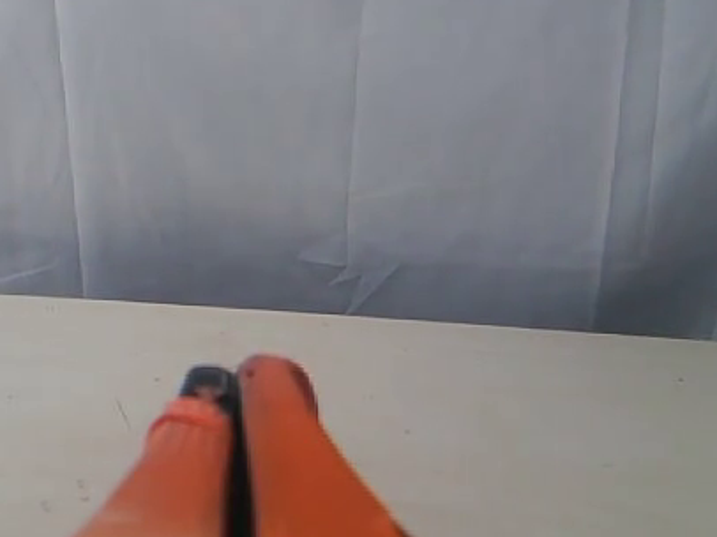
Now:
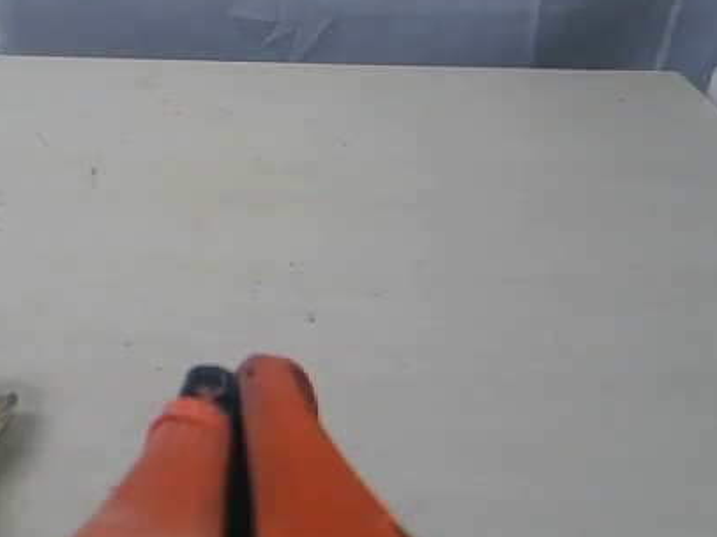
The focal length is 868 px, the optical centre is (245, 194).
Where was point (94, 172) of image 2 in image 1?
hidden
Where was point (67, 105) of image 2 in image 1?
[146, 368]
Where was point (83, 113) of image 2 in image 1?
[161, 379]
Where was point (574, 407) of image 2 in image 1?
out of view
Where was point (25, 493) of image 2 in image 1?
out of view
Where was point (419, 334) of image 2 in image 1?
out of view
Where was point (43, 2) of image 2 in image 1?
[127, 241]
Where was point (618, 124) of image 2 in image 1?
[680, 415]
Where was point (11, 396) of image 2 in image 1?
out of view
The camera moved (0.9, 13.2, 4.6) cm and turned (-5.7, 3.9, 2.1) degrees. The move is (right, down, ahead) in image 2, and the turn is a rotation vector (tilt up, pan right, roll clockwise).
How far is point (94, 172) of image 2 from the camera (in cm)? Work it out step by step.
In image 1: hidden, so can't triangulate
Estimated depth ≈ 53.9 cm
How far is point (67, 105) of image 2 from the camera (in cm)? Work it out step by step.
In image 1: (146, 368)
Lens distortion: small
With the camera's turn undone = (146, 368) rotated by (5.7, -3.9, -2.1) degrees = (92, 285)
Disparity in y = 285 - 105 = 180 px
Pixels from centre = 285 - 194 = 91 px
Depth = (focal length · move down - pixels from centre · move ahead) / disparity = (868 · 13.2 - 91 · 4.6) / 180 = (11457.6 - 418.6) / 180 = 11039 / 180 = 61.3 cm
